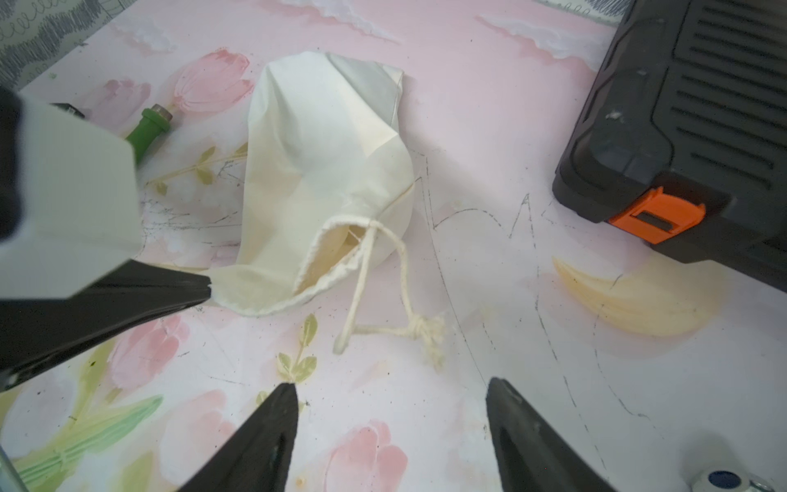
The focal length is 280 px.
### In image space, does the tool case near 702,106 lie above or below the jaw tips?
Above

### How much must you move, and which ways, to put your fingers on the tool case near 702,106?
Right by 23.3 cm / up by 8.0 cm / forward by 16.6 cm

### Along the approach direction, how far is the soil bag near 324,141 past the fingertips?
Approx. 19.6 cm

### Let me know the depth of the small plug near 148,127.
Approx. 32.3 cm

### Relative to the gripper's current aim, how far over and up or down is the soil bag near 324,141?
Left by 6.2 cm / up by 5.1 cm

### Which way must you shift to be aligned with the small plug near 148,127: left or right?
Left

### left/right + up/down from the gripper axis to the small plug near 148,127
Left by 28.6 cm / up by 5.4 cm

